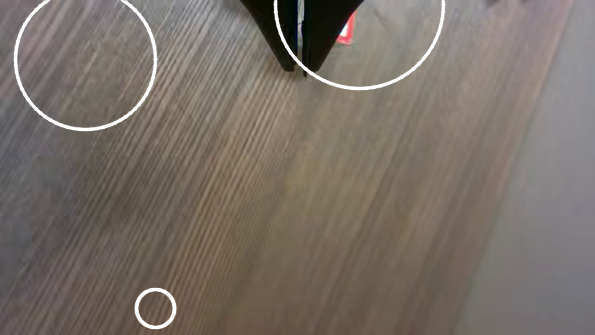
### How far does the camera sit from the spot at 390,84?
24 centimeters

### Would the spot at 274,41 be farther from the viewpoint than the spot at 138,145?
no

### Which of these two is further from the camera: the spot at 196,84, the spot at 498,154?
the spot at 498,154

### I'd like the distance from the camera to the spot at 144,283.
16 centimeters

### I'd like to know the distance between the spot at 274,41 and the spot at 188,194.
12 centimeters

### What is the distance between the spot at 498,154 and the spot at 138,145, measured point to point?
40 centimeters

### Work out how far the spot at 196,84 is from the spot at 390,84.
15 centimeters

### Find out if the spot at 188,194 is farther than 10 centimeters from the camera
yes

